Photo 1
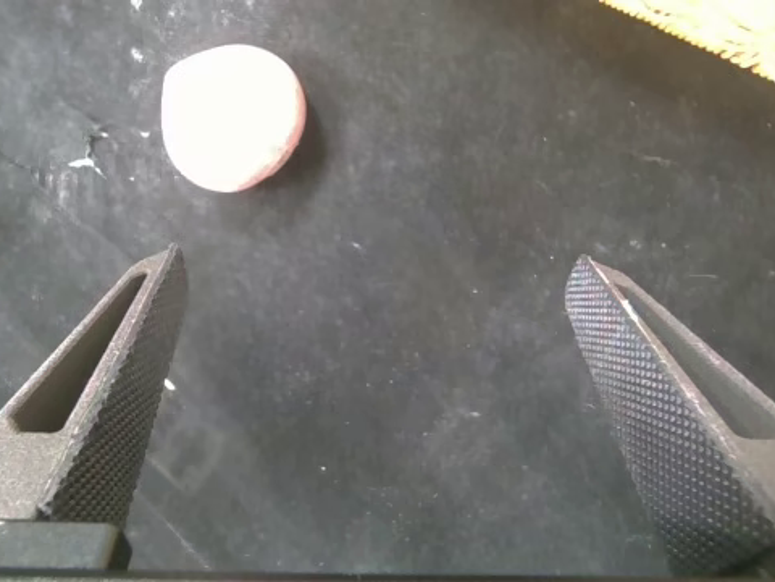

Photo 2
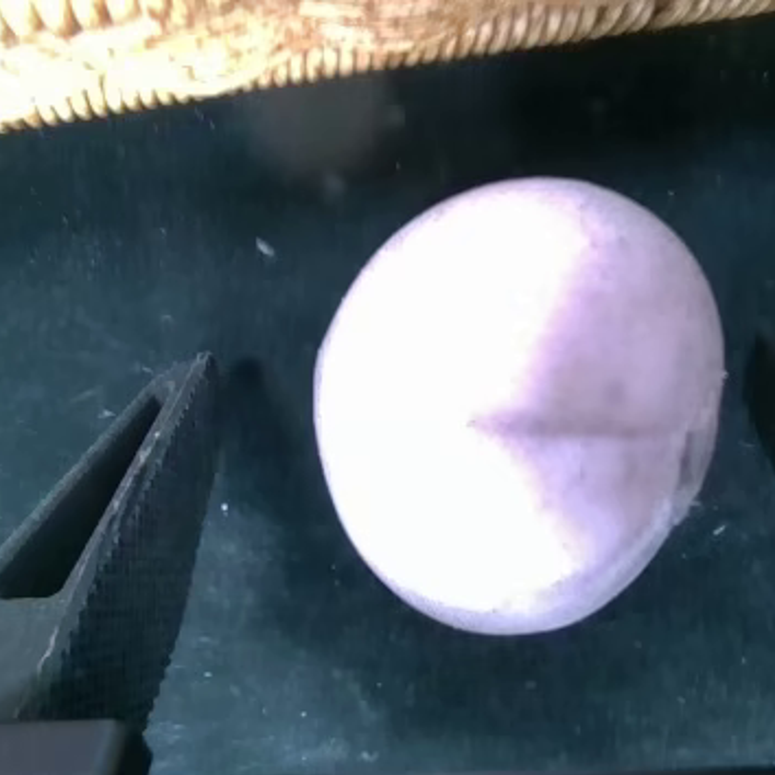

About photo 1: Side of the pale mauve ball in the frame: left.
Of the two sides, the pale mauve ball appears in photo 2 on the right.
